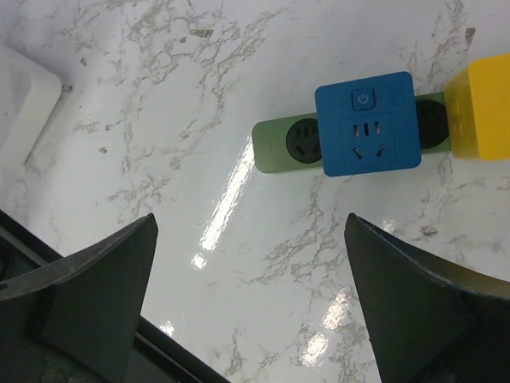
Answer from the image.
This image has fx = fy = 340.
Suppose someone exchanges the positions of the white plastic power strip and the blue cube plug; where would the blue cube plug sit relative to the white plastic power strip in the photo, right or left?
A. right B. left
B
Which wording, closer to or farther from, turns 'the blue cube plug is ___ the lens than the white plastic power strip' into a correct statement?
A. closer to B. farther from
A
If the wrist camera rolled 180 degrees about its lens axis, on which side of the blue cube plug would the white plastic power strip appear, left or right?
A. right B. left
A
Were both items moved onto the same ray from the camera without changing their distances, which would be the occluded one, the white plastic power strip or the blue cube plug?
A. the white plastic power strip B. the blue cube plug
A
